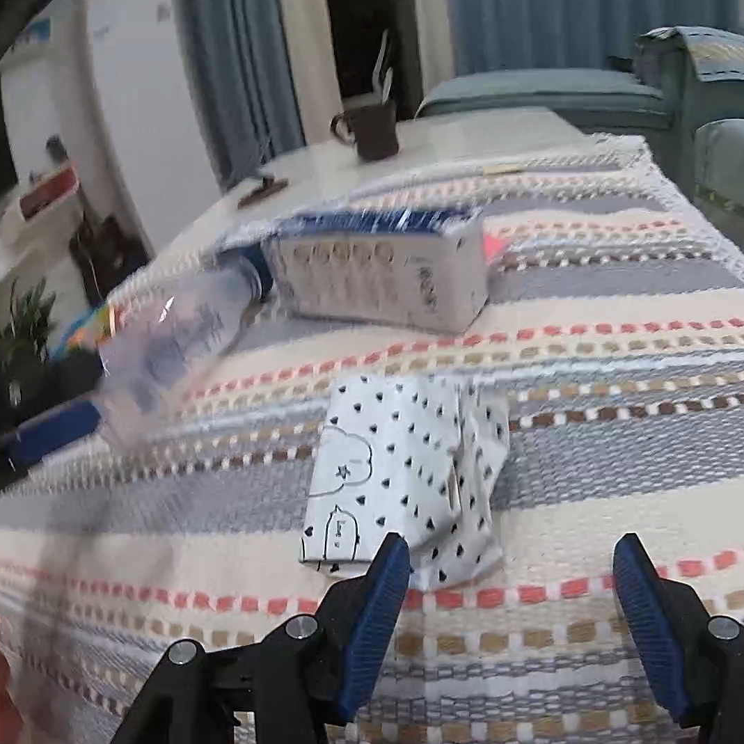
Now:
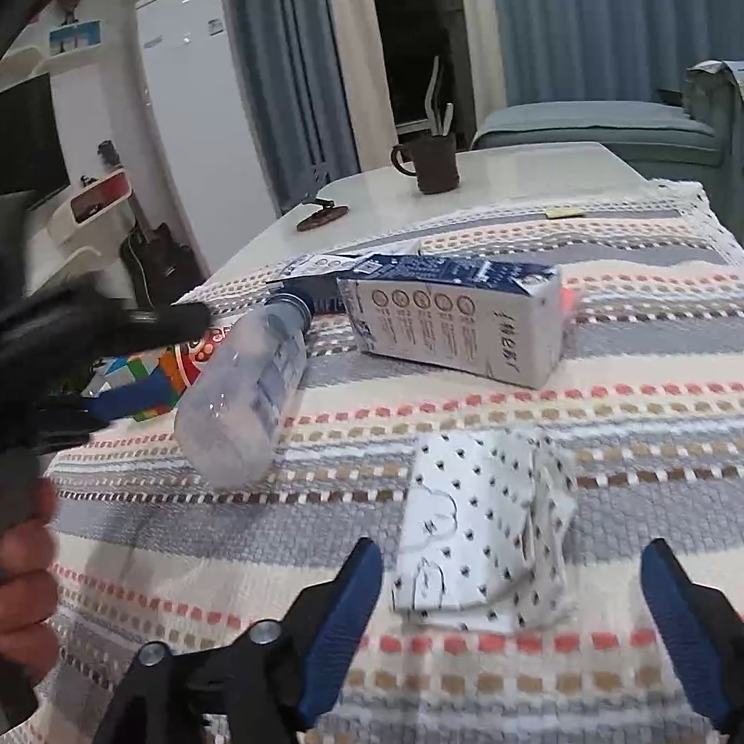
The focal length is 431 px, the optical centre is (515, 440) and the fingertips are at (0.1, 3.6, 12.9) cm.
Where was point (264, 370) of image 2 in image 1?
[192, 338]
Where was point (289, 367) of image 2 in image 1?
[217, 334]
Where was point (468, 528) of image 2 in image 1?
[384, 475]
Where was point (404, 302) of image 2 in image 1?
[325, 256]
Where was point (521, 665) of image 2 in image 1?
[441, 622]
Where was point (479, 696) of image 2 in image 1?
[397, 659]
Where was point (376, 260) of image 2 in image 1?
[300, 220]
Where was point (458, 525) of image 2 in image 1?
[374, 472]
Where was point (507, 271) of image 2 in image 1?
[427, 217]
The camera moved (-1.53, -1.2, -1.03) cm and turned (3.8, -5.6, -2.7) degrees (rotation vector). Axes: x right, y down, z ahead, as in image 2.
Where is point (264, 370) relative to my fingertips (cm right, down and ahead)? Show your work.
In image 1: (192, 338)
Lens distortion: too large to triangulate
Estimated depth ≈ 19.5 cm
Right of the camera ≈ -13.1 cm
Down from the camera ≈ -3.6 cm
Offset = (right, down, depth) − fingertips = (-13.1, -3.6, 19.5) − (0.1, 3.6, 12.9) = (-13.2, -7.2, 6.6) cm
Between the fingers? no
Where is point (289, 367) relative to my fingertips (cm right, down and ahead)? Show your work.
In image 1: (217, 334)
Lens distortion: too large to triangulate
Estimated depth ≈ 22.6 cm
Right of the camera ≈ -13.4 cm
Down from the camera ≈ -4.3 cm
Offset = (right, down, depth) − fingertips = (-13.4, -4.3, 22.6) − (0.1, 3.6, 12.9) = (-13.5, -7.9, 9.7) cm
Between the fingers? no
